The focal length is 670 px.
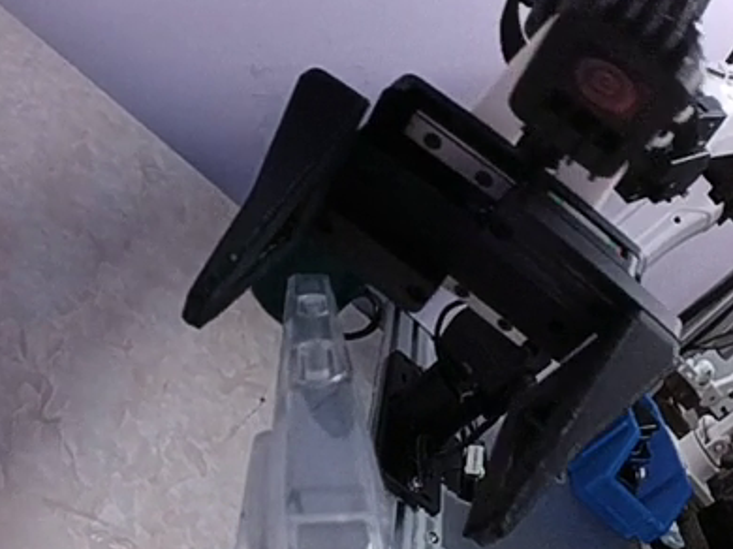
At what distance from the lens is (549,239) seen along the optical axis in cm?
18.9

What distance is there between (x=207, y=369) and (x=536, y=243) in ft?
1.028

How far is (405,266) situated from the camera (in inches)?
8.65

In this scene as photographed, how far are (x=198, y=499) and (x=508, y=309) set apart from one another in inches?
9.19

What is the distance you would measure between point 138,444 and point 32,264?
0.140 m

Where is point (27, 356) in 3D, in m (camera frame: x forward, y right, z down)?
(0.337, -0.190, 0.045)

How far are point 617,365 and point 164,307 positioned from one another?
0.361 metres

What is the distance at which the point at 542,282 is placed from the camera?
0.205 m

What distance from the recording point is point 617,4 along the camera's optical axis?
4.96 inches

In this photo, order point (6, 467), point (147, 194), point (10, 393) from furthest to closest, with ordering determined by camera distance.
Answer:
point (147, 194), point (10, 393), point (6, 467)

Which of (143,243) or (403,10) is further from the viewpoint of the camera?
(403,10)

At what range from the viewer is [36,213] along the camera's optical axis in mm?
427

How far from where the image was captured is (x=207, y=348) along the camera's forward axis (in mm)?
466

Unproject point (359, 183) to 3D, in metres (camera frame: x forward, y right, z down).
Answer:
(0.214, -0.002, -0.029)

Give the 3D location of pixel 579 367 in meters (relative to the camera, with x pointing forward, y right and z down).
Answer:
(0.179, 0.060, 0.025)

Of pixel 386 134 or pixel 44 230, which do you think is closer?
pixel 386 134

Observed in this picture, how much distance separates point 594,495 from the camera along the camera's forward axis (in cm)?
76.0

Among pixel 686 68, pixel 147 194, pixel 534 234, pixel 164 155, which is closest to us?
pixel 686 68

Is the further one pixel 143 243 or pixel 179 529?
pixel 143 243

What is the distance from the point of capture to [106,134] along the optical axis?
0.579 metres

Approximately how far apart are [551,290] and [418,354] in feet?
1.492

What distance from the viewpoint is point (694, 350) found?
746 mm

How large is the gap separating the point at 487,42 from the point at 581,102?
557 mm
